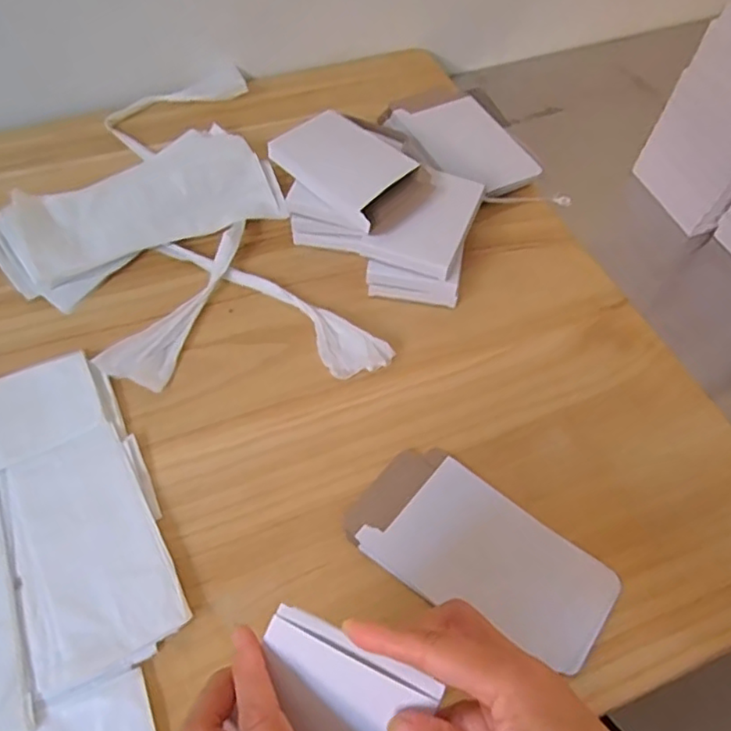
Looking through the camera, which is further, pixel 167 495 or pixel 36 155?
pixel 36 155

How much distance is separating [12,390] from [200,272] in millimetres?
197

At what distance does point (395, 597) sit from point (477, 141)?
20.57 inches

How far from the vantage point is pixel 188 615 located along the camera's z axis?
0.425 meters

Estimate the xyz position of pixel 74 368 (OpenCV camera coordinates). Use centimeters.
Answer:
(-25.0, 0.2, 52.6)

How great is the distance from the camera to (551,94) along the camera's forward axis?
2.926ft

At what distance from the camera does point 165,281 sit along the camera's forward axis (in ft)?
1.979

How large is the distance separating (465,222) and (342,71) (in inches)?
14.43

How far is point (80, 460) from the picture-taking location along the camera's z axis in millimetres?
483

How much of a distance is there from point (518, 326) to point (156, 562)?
0.380 meters

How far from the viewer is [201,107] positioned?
763 millimetres

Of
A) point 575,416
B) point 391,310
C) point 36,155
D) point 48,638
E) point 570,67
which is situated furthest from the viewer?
point 570,67

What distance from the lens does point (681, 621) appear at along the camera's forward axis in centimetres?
44.0

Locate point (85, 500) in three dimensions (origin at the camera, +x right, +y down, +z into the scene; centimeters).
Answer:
(-21.4, 10.3, 46.6)

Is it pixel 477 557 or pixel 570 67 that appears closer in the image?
pixel 477 557

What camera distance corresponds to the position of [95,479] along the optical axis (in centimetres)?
47.4

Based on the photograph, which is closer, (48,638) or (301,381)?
(48,638)

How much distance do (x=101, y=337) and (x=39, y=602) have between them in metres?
0.235

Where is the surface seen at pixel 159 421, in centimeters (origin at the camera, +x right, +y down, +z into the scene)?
(-17.5, 4.7, 51.9)

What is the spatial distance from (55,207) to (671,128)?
2.244 feet

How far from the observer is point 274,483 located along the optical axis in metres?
0.491

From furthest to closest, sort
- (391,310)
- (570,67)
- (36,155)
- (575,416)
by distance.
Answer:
(570,67) → (36,155) → (391,310) → (575,416)

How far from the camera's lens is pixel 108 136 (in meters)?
0.713
